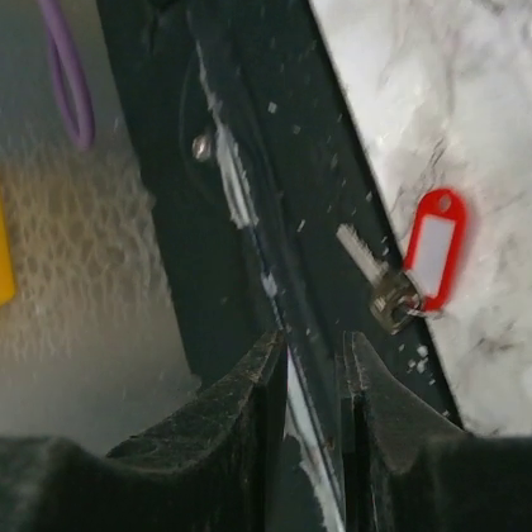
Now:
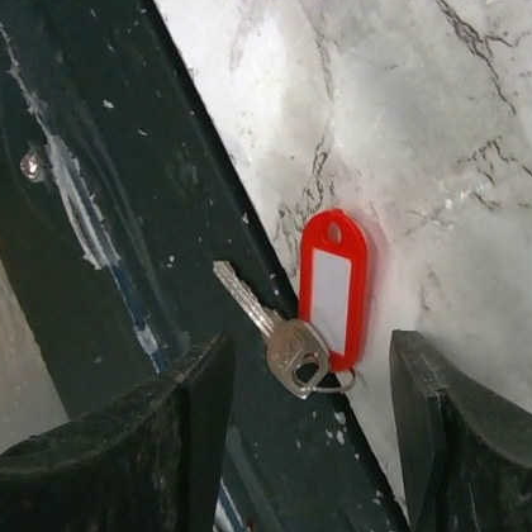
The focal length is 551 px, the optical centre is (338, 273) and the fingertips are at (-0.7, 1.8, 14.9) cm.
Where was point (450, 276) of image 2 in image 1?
[525, 242]
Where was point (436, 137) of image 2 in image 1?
[526, 144]
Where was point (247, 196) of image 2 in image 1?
[374, 180]
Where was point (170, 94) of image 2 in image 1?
[324, 103]
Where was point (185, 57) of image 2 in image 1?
[342, 78]
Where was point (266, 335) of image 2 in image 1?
[371, 283]
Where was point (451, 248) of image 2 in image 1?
[528, 222]
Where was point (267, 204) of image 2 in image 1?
[391, 185]
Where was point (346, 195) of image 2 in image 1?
[453, 181]
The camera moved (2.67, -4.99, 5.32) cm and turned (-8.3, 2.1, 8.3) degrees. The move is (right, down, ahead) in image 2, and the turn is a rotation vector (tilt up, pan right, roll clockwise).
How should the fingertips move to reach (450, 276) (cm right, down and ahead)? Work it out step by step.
Match in image 1: (525, 242)
Lens distortion: small
Corrected for the turn = (525, 242) rotated by (8.3, -2.1, -8.3) degrees = (494, 136)
Parallax in y = 136 - 276 = -140 px
Pixels from centre = 136 - 273 = -137 px
Depth = (focal length * move down - pixels from centre * move ahead) / parallax = (551 * (-4.99) - (-137) * 5.32) / (-140) = (-2749.49 - (-728.84)) / (-140) = -2020.65 / (-140) = 14.4 cm
Right of the camera = (x - centre x) * depth / focal length = (450 - 338) * 14.4 / 551 = 2.9 cm
Down from the camera = (y - centre y) * depth / focal length = (276 - 273) * 14.4 / 551 = 0.1 cm
Offset = (right, down, depth) - fingertips = (2.9, 0.1, 14.4) - (-0.7, 1.8, 14.9) = (3.6, -1.7, -0.5) cm
Between the fingers? maybe
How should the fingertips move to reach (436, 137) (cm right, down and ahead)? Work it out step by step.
Match in image 1: (526, 144)
Lens distortion: small
Corrected for the turn = (526, 144) rotated by (8.3, -2.1, -8.3) degrees = (485, 33)
Parallax in y = 33 - 137 = -104 px
Pixels from centre = 33 - 273 = -240 px
Depth = (focal length * move down - pixels from centre * move ahead) / parallax = (551 * (-4.99) - (-240) * 5.32) / (-104) = (-2749.49 - (-1276.8)) / (-104) = -1472.69 / (-104) = 14.2 cm
Right of the camera = (x - centre x) * depth / focal length = (436 - 338) * 14.2 / 551 = 2.5 cm
Down from the camera = (y - centre y) * depth / focal length = (137 - 273) * 14.2 / 551 = -3.5 cm
Offset = (right, down, depth) - fingertips = (2.5, -3.5, 14.2) - (-0.7, 1.8, 14.9) = (3.2, -5.3, -0.7) cm
Between the fingers? no
